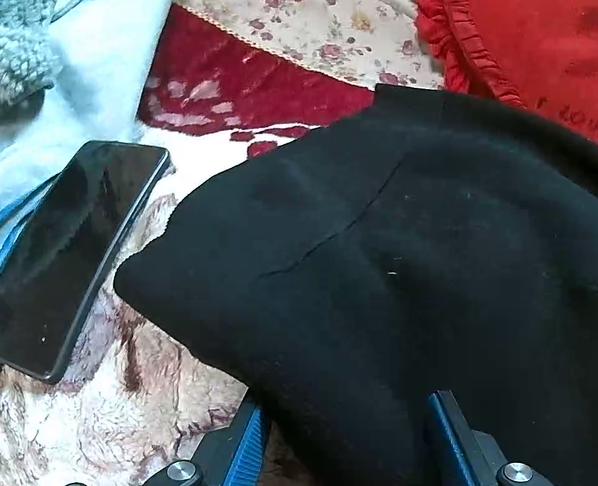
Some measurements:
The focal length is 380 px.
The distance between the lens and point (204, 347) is 120 millimeters.
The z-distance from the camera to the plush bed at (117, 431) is 133 millimeters.
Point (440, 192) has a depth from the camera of 173 millimeters.
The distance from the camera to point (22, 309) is 167 millimeters.
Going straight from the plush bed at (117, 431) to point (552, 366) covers 174 millimeters.
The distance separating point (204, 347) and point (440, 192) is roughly 126 millimeters.
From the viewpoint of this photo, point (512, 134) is 204 millimeters away.
